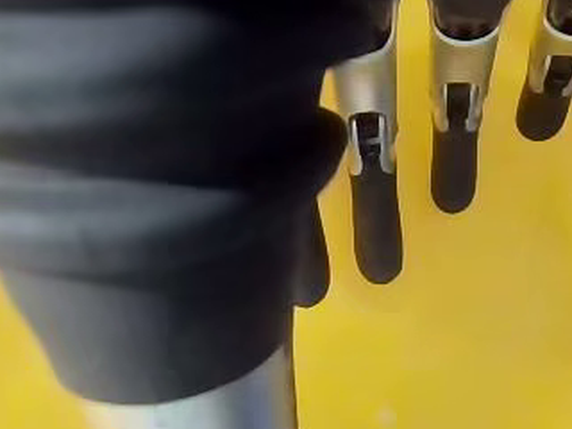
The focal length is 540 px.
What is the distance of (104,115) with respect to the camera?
47 mm

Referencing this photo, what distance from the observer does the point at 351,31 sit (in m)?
0.055

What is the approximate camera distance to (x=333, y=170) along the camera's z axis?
0.200 ft

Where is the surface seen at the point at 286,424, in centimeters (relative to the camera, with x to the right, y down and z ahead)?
(0.0, 2.7, 6.8)

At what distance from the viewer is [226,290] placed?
0.182 feet

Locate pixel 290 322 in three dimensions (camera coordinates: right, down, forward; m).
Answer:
(0.001, 0.013, 0.064)

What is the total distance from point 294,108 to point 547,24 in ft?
0.268

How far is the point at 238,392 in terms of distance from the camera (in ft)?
0.200

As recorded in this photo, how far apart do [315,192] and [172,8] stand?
23mm

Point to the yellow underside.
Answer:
(540, 333)

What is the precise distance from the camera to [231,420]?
0.062m

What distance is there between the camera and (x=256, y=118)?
0.051m

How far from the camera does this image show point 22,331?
124 mm

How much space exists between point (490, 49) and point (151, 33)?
3.48 inches
